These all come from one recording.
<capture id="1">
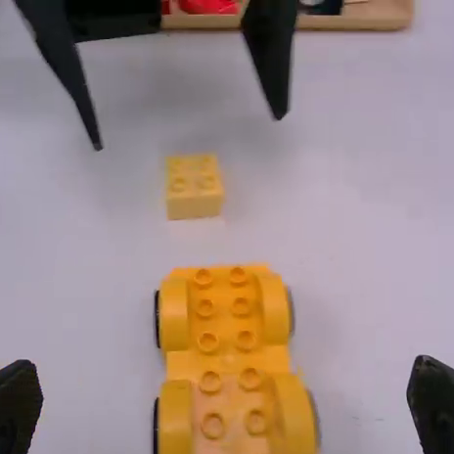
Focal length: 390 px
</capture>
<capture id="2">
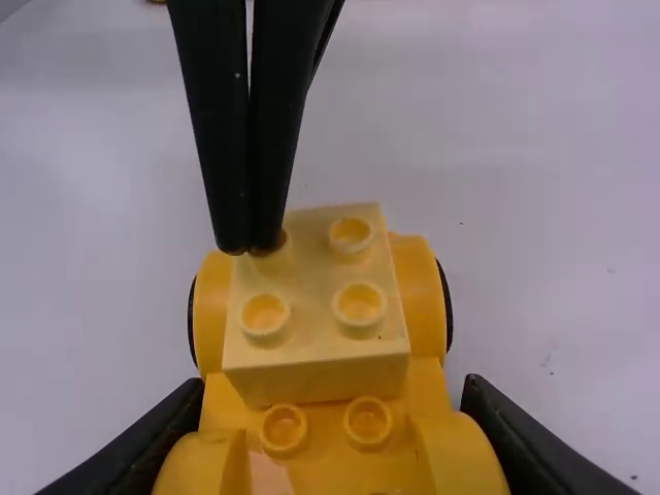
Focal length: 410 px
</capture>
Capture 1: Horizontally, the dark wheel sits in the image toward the left.
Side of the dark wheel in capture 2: right.
